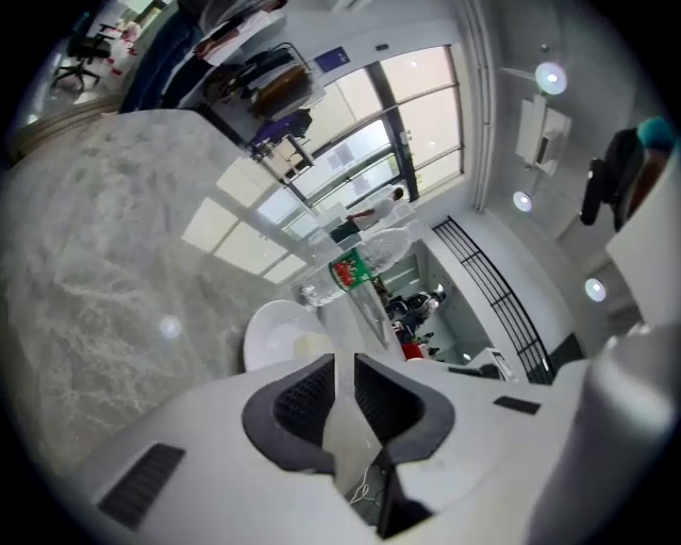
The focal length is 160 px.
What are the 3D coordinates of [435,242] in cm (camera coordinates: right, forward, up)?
(304.1, 482.1, 106.2)

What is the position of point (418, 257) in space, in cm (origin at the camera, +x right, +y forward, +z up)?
(320.5, 644.8, 73.7)

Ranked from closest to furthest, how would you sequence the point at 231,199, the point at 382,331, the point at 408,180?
the point at 231,199 < the point at 382,331 < the point at 408,180

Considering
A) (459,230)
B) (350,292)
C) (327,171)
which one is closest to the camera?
(350,292)

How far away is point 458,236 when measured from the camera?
4.708 meters

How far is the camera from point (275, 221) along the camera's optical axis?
34.5 cm

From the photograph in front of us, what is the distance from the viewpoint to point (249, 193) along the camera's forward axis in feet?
0.977

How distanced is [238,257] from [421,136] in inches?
188.66

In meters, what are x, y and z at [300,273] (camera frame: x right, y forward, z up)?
(-0.089, 0.331, 0.003)

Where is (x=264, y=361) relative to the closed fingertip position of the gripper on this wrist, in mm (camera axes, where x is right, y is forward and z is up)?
(-96, 46, -44)

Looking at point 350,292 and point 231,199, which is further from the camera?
point 350,292

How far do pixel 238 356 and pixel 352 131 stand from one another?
12.741 feet

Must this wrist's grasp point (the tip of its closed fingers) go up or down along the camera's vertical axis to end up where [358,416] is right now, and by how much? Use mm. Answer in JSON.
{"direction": "down", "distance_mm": 202}

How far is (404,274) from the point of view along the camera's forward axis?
22.335ft

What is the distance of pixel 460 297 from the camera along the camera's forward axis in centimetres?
426.5

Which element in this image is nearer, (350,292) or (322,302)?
(322,302)

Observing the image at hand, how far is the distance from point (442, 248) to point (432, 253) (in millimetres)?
356

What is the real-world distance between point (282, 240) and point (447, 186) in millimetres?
5575

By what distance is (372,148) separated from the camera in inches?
119.56

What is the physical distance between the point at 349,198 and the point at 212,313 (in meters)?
4.287

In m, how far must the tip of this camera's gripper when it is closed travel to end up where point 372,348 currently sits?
0.418

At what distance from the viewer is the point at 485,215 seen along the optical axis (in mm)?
4415

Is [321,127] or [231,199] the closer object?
[231,199]

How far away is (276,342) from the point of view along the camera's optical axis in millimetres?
188

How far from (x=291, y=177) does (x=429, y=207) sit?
4.015 metres

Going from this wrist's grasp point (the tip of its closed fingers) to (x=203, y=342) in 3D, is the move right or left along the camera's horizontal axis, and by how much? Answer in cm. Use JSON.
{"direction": "left", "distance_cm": 13.3}

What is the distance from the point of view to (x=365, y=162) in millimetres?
3262
